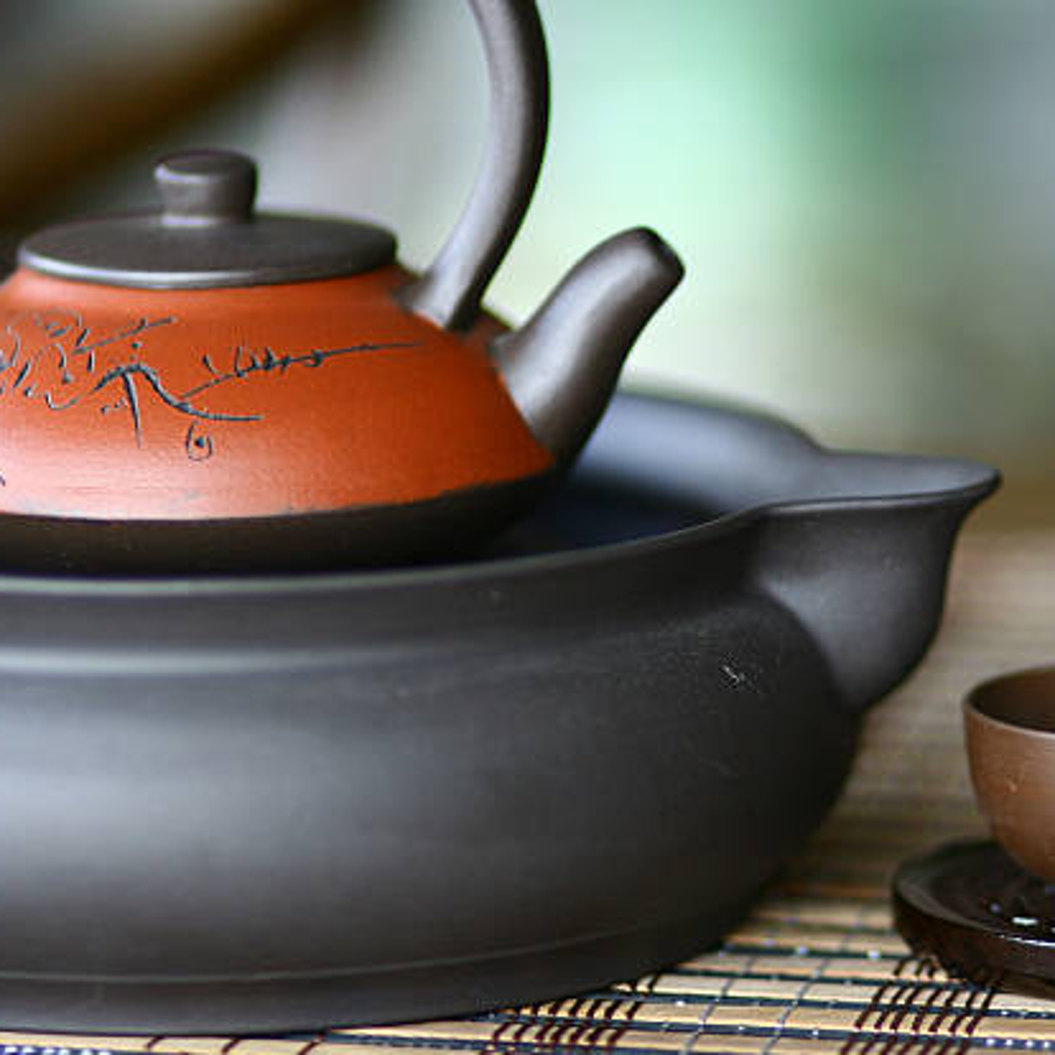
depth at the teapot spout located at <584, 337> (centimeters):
58.9
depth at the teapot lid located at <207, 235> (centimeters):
59.6
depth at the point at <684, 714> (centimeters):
56.2
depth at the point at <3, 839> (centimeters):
53.3
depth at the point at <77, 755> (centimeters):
53.1
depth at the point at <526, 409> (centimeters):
59.1
